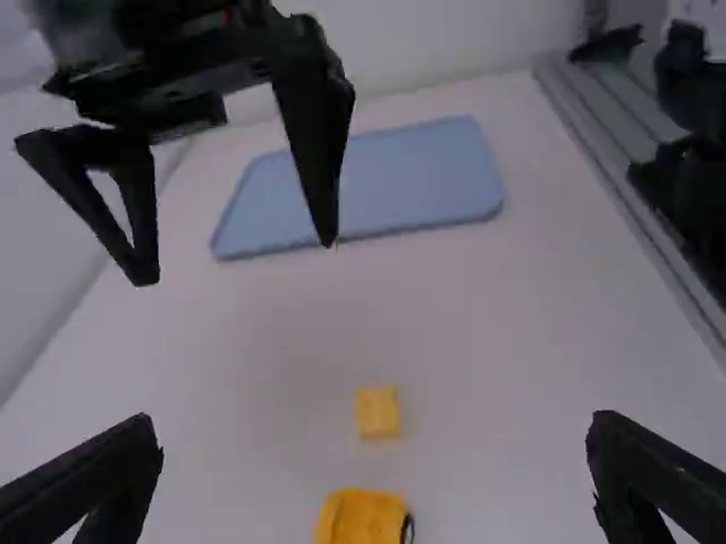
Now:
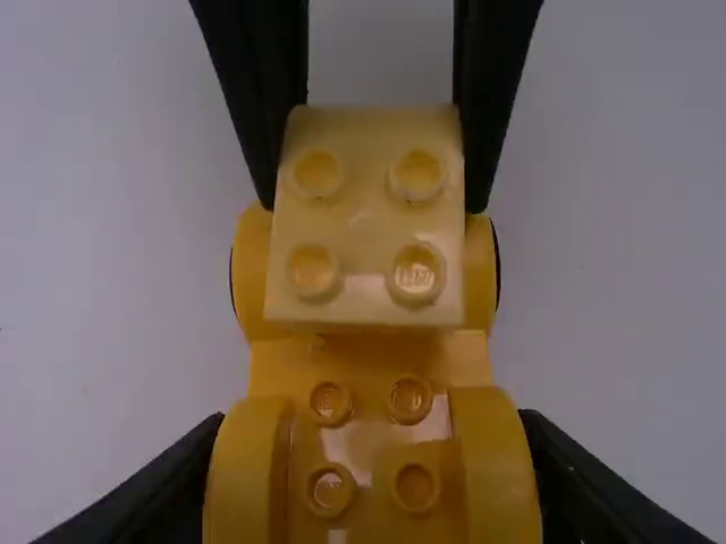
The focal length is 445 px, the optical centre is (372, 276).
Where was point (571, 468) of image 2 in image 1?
on the gripper
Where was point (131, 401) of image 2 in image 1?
out of view
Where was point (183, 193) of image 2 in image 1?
[324, 459]
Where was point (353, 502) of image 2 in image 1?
out of view
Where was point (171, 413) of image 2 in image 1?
out of view
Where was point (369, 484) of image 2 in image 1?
out of view
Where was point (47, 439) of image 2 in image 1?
out of view
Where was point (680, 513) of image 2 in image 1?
out of view
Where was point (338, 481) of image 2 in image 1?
out of view
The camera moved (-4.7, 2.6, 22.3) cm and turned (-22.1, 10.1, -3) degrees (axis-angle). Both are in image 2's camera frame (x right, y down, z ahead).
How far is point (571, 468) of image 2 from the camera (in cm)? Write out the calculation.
Same point in image 1: it moves with the camera, so can't triangulate
Depth by eye ~ 6.9 cm
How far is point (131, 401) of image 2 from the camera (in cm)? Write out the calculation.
Same point in image 1: out of view, so can't triangulate
Depth by eye ~ 10.8 cm
